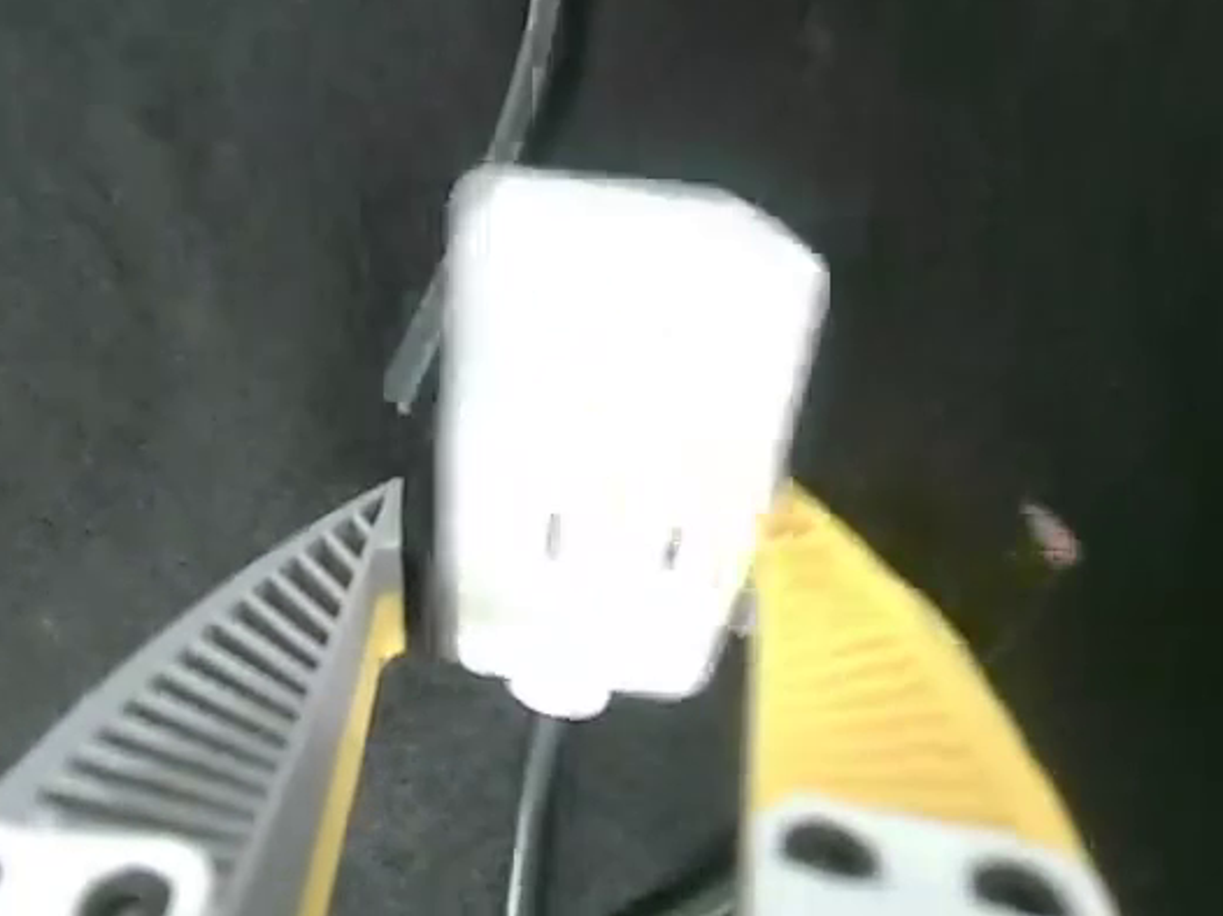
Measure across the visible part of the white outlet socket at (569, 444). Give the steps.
Physical span ~ 3.6 cm
Endpoints: (435, 433), (785, 464)
Apparent span = sqrt((785 - 435)**2 + (464 - 433)**2) = 351 px
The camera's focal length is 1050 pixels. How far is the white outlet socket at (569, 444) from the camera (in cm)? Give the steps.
Distance from the camera = focal length * physical span / apparent span = 1050 * 3.6 / 351 = 10.8 cm
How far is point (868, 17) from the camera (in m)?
0.112
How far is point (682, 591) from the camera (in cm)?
11.3
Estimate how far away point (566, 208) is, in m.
0.103
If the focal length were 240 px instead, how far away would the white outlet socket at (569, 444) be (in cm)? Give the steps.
Distance from the camera = focal length * physical span / apparent span = 240 * 3.6 / 351 = 2.5 cm
